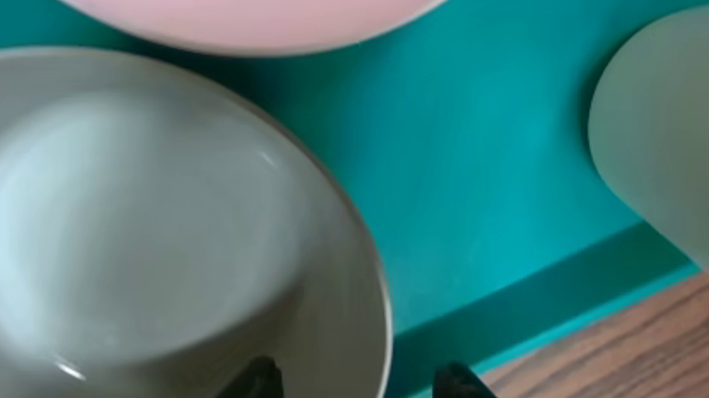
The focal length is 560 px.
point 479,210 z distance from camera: 16 cm.
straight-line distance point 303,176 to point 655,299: 13 cm.
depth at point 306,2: 11 cm.
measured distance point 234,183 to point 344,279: 4 cm.
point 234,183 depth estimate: 14 cm.
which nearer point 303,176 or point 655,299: Point 303,176.
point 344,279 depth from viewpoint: 14 cm.
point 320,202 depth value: 13 cm.
